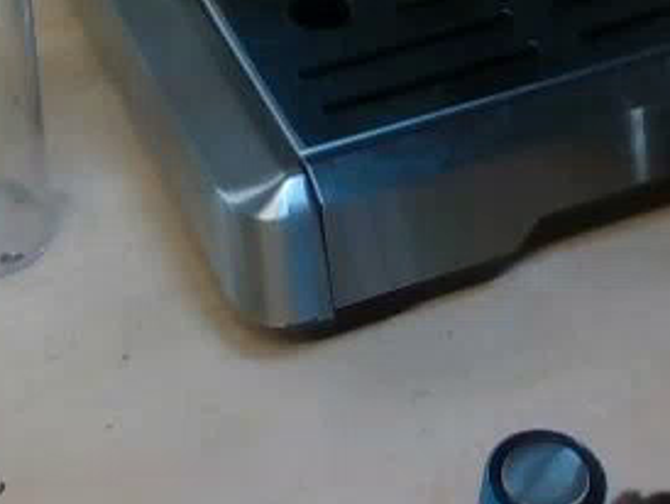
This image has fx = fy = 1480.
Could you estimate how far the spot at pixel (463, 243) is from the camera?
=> Approx. 0.416 meters
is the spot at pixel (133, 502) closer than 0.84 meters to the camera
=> Yes
